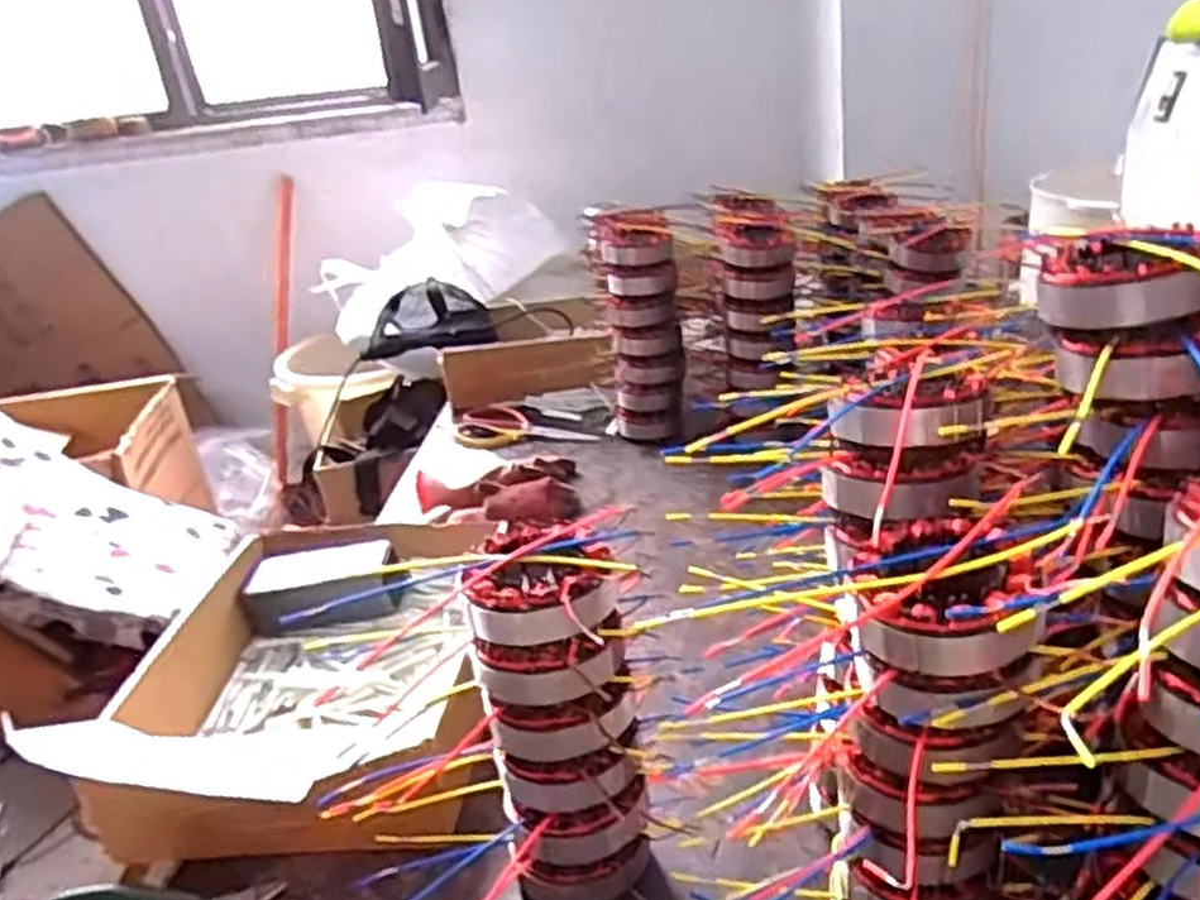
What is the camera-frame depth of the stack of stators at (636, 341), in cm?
124.1
